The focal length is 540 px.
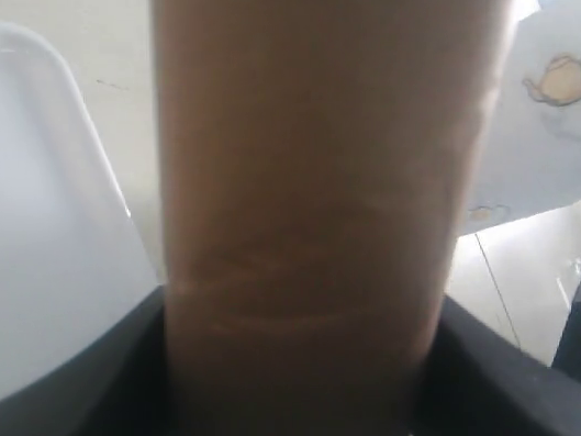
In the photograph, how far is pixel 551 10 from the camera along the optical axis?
0.195m

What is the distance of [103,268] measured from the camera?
27.7cm

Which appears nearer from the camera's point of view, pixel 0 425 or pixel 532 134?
pixel 0 425

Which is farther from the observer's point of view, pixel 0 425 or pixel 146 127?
pixel 146 127

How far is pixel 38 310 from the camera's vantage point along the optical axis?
24.8cm

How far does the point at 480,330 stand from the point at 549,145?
0.416 feet

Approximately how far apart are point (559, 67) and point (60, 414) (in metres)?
0.191

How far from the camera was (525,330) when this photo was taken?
0.741 meters

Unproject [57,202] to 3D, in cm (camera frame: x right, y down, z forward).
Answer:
(-11.5, -0.8, 26.9)

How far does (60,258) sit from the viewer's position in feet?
0.860

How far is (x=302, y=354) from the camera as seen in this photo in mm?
86

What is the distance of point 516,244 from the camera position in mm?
826

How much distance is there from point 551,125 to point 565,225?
1019mm

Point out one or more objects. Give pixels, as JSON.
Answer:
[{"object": "tube", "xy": [314, 182]}]

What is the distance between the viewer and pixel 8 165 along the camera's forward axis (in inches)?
10.06

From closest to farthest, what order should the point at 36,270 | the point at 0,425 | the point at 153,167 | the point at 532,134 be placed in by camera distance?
1. the point at 0,425
2. the point at 532,134
3. the point at 36,270
4. the point at 153,167

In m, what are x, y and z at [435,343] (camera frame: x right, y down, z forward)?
(0.027, 0.023, 0.102)

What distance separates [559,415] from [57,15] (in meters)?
0.313
